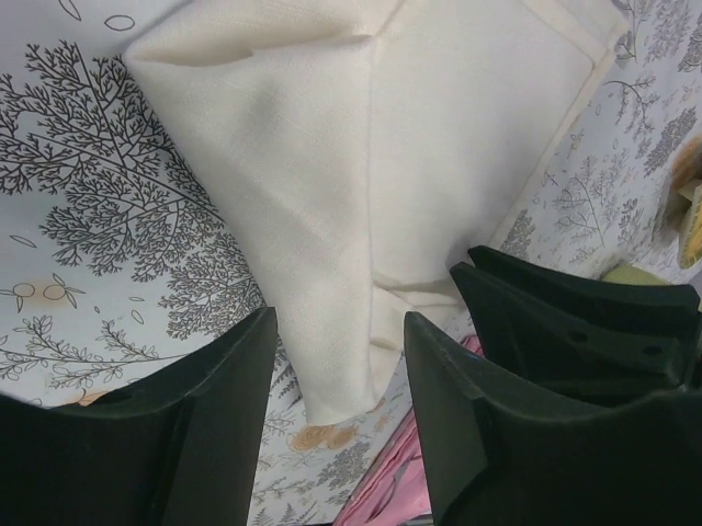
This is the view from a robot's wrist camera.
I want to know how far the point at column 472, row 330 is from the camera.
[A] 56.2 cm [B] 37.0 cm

[B]

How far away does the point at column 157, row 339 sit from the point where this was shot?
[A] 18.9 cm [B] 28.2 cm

[A]

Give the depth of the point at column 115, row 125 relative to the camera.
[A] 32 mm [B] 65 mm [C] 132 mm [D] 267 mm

[C]

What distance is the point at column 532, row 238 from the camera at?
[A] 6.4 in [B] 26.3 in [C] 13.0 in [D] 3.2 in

[C]

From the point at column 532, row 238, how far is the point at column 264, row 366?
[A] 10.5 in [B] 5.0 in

[A]

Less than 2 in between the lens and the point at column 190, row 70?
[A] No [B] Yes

[A]

